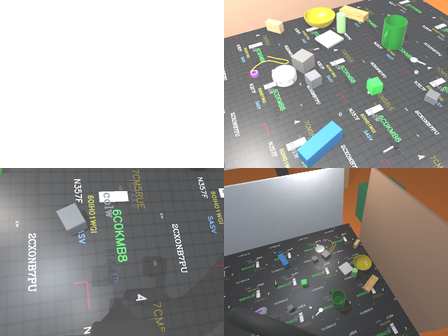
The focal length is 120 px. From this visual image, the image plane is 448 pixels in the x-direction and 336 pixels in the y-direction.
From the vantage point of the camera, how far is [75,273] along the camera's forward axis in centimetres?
19.2

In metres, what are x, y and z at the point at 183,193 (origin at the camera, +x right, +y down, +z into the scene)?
(0.147, -0.120, 0.241)

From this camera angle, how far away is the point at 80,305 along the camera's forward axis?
0.185m

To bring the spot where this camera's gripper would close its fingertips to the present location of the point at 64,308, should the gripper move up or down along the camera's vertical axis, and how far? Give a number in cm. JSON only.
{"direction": "down", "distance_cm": 2.3}

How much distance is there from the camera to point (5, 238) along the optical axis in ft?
0.623

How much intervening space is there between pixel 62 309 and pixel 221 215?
0.352 meters

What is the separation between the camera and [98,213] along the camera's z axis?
8.43 inches

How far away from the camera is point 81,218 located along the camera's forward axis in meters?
0.179

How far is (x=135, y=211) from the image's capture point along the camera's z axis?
223 mm

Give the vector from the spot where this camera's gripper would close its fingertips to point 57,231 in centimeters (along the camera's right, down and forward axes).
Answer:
(-10.0, -10.0, 5.5)

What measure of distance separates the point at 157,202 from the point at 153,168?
0.077 meters

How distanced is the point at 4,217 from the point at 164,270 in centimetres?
28.7

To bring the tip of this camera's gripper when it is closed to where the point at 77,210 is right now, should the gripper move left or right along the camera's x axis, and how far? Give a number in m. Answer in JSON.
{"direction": "left", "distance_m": 0.060}

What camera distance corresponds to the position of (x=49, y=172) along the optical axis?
21.7 centimetres

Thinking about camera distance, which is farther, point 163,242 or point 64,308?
point 163,242

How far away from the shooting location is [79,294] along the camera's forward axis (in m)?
0.187

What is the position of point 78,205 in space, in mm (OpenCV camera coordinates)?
(-61, -85, 213)

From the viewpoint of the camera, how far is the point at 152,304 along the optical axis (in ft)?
0.646

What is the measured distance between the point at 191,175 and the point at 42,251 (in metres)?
0.332

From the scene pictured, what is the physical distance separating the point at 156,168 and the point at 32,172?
0.799ft

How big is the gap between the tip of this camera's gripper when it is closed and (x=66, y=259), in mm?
109

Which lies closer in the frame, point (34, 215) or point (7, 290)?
point (7, 290)

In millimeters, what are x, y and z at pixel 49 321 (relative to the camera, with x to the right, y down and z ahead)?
(-94, 105, 177)

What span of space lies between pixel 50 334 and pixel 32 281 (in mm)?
84
